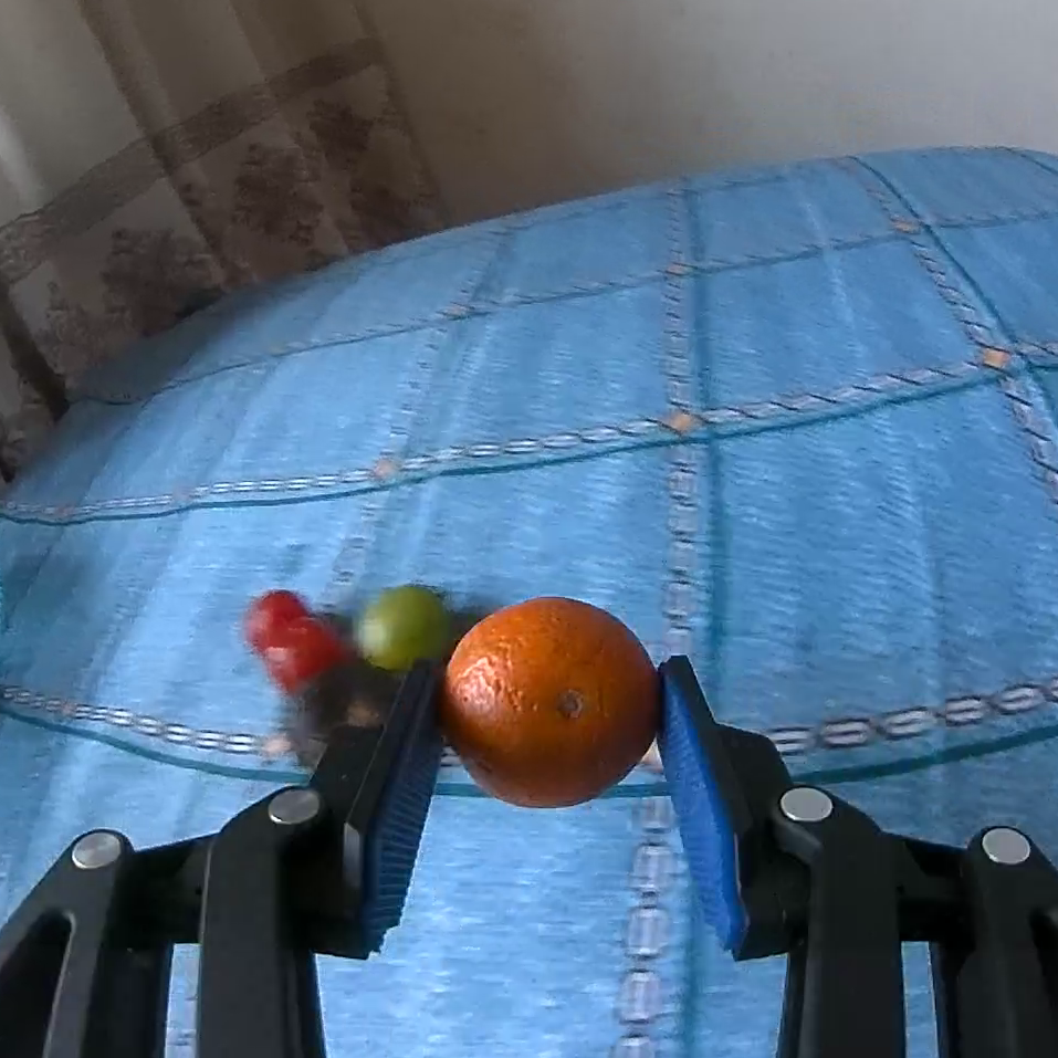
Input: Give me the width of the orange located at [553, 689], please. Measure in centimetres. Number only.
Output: 3.6
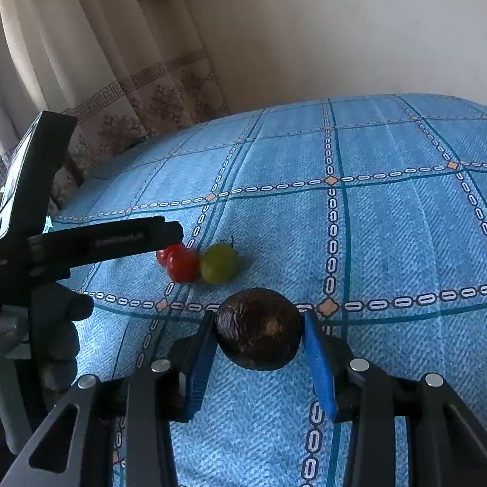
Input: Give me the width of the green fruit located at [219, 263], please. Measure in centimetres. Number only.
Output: 2.7
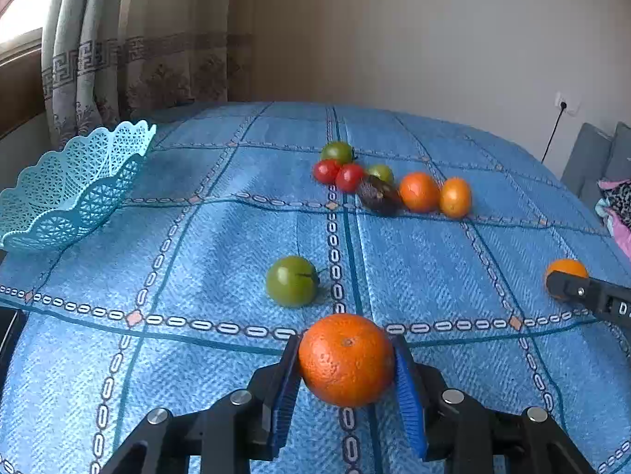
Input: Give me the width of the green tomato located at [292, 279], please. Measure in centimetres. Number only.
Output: 2.9
